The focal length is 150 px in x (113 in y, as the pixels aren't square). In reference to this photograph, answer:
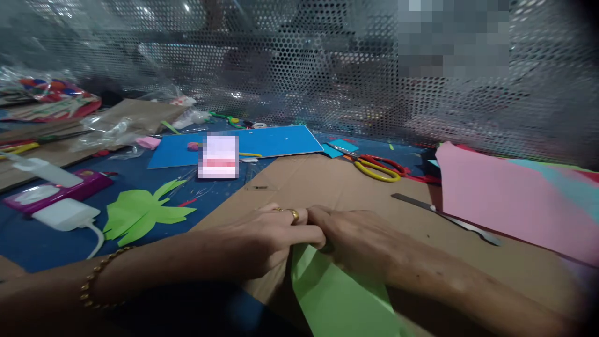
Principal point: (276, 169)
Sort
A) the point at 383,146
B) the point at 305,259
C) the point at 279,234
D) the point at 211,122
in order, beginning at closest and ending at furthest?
the point at 279,234 → the point at 305,259 → the point at 383,146 → the point at 211,122

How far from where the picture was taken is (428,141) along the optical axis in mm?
428

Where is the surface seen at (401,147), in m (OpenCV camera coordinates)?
(0.377, -0.088, 0.440)

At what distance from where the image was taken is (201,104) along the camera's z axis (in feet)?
1.906

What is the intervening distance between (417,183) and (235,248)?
38.3 cm

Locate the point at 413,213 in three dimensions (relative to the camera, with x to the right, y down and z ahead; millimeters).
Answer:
(231, 98, 246)

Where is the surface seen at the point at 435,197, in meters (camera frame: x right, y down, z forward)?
(0.306, 0.071, 0.280)

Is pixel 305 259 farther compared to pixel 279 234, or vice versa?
pixel 305 259

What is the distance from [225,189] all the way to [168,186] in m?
0.106

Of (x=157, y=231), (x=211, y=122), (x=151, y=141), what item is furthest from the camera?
(x=211, y=122)

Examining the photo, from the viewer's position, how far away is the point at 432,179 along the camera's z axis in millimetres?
327

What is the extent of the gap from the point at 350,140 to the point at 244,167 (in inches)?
13.89

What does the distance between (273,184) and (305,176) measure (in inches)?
2.91

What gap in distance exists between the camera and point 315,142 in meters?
0.389

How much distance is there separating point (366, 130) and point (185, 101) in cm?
60.2

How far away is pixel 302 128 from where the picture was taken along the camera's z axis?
43.6 cm

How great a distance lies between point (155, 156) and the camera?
338mm

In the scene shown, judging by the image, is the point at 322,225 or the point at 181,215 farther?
the point at 181,215

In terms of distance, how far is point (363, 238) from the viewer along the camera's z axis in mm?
142

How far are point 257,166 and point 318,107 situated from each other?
0.357 metres

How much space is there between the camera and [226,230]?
0.145 metres

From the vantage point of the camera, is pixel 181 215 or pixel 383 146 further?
pixel 383 146

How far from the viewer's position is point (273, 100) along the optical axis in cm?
52.5
